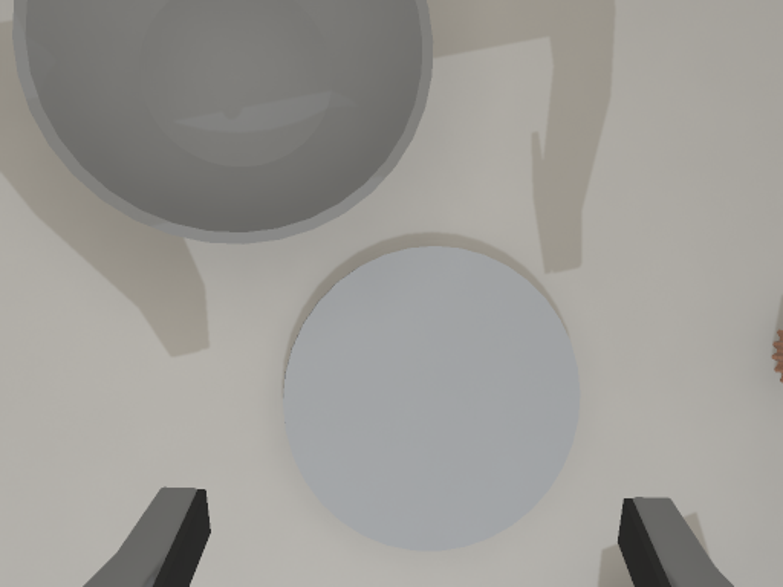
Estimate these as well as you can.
Forward gap along the gripper's axis between gripper tips and the point at [482, 83] in cm? Leave out the unit. Answer: 9.8
Of the bowl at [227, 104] and the coaster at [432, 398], which is nearer to your fingertips? Answer: coaster
How far in the gripper's pointing direction does the point at [331, 346] lie beyond the fingertips in cm? Leave out the unit. Answer: 5.3
Along the approach vector, what's the offset from the TCP to the point at [178, 31] in cm? Leave out the unit. Answer: 8.0
Is the point at [331, 346] on the gripper's line, within 2 cm? True or false? Answer: False.
need the TCP aimed at the point at [482, 83], camera frame up or down? Answer: up
to point at the point at [178, 31] how must the gripper move in left right and up down
Report lengths in cm. Answer: left: 7.0, up: 10.6
